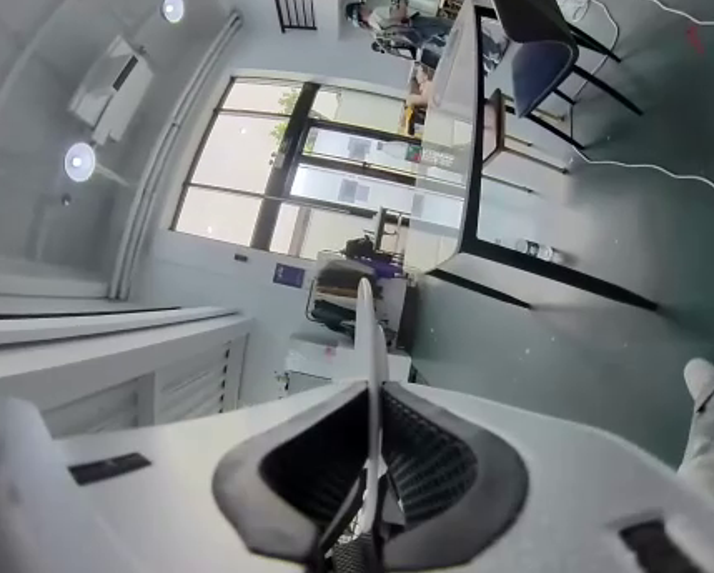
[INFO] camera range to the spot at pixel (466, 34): 1.9 ft.
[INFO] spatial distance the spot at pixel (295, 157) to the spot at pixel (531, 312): 13.9 ft.
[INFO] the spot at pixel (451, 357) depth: 6.7 ft.
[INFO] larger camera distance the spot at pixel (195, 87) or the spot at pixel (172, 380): The spot at pixel (195, 87).
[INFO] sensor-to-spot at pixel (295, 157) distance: 13.1 ft.
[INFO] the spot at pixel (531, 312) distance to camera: 3.7 ft.
